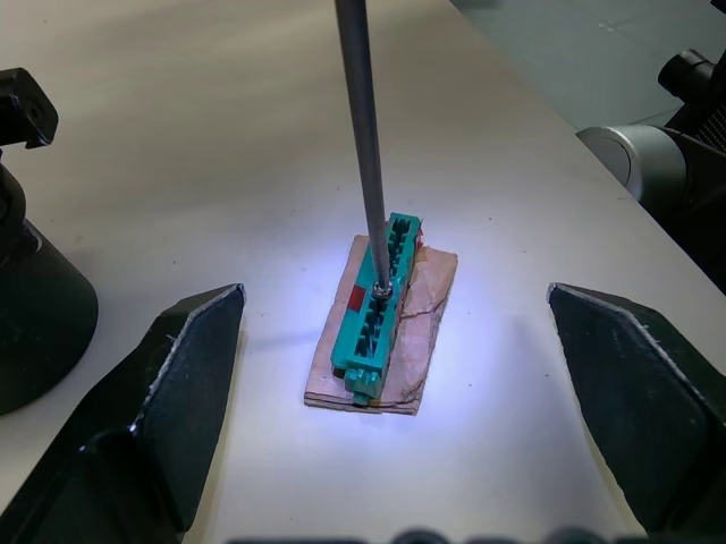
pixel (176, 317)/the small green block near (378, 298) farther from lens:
The small green block near (378, 298)
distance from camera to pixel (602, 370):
7.9 cm
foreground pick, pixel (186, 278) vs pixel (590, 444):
Pixel (590, 444)
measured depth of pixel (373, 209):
7.2 cm
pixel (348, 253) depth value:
12.9 cm
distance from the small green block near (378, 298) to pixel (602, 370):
4.6 cm
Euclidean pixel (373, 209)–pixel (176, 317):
3.8 cm
